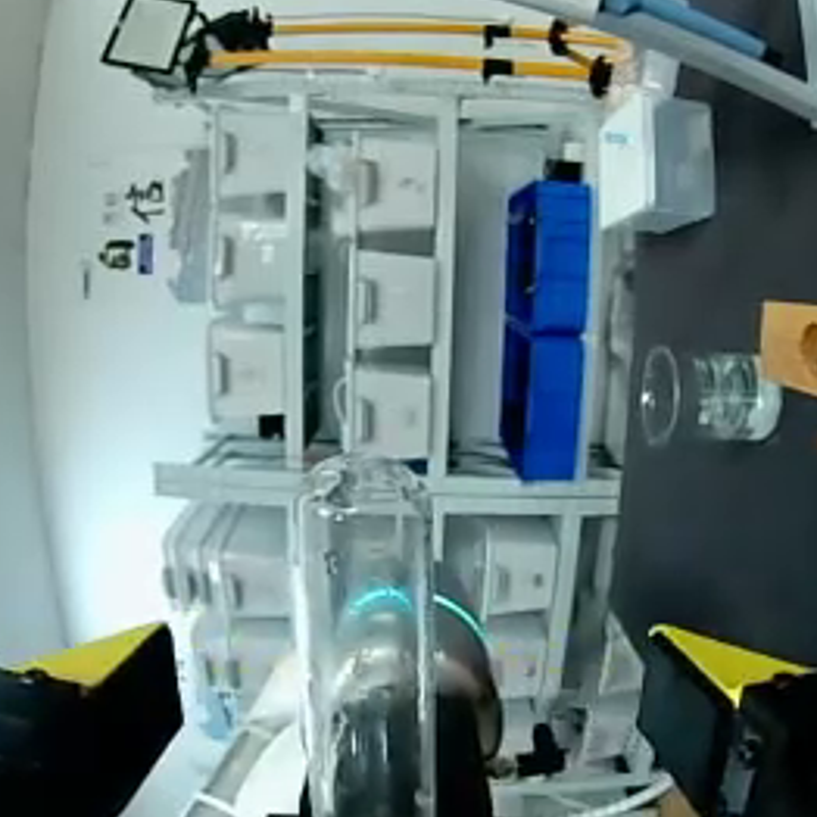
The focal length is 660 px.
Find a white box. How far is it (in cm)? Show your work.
Position in the image: (388, 282)
Opposite edges: (392, 345), (395, 255)
Size in the image = sqrt((395 - 392)**2 + (345 - 255)**2) = 90 px
True size ~ 24.3 cm
Distance from the camera = focal length * true size / size in the image = 660 * 24.3 / 90 = 178.2 cm
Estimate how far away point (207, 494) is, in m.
1.924
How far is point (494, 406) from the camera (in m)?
2.426
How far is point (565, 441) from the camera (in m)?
1.827
